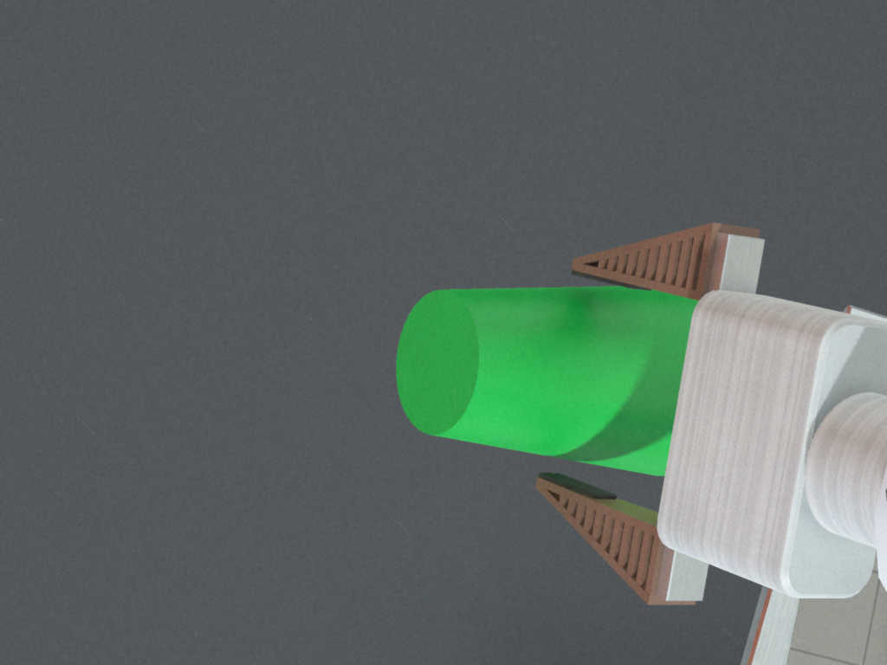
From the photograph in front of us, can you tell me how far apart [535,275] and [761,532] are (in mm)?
1165

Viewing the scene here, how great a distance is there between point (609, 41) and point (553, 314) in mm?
1168

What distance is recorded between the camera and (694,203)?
1759mm

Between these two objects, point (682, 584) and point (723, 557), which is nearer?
point (723, 557)

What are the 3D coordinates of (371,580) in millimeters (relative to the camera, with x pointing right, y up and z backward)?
(-62, -214, -1659)

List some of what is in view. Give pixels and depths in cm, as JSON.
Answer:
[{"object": "cup", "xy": [548, 371], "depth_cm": 66.2}]

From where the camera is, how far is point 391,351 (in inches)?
67.56

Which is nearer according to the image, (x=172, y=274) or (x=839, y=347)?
(x=839, y=347)

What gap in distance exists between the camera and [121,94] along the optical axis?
5.836 ft

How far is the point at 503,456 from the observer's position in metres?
1.691

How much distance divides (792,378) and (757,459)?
0.028 m

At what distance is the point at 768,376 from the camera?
1.906ft

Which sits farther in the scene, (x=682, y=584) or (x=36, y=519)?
(x=36, y=519)

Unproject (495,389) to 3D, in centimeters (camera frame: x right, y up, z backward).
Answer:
(1.8, -1.9, -65.3)

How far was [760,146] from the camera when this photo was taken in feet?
5.826

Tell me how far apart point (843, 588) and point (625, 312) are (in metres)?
0.146

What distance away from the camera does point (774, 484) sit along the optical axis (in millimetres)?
576

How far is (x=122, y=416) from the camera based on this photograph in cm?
169.5
